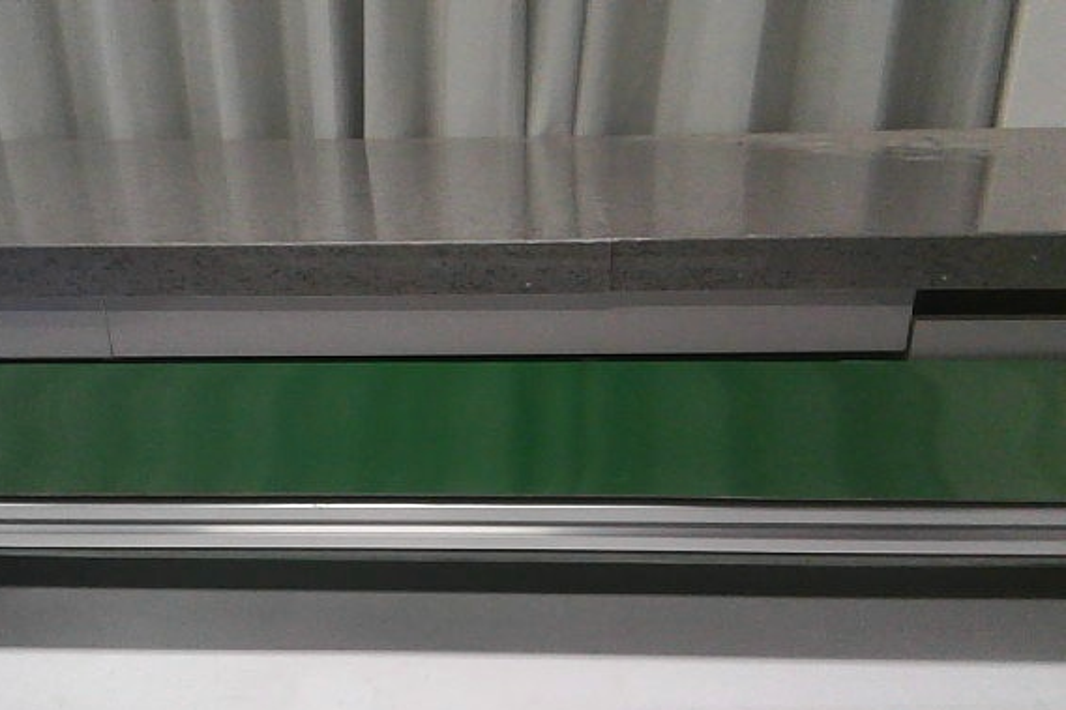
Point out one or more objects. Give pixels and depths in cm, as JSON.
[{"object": "green conveyor belt", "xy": [952, 431], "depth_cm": 39.8}, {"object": "grey stone countertop slab", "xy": [982, 208], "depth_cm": 120.7}, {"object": "grey cabinet front panel", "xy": [993, 325], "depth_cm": 67.1}]
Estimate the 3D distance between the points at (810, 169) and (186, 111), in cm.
87.8
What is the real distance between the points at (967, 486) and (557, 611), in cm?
16.9
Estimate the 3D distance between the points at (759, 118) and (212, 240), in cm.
86.8
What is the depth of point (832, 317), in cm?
67.8
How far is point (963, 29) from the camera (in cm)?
116.9
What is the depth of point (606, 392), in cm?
45.3
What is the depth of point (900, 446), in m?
0.39
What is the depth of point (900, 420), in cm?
41.2
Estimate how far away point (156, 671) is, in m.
0.37
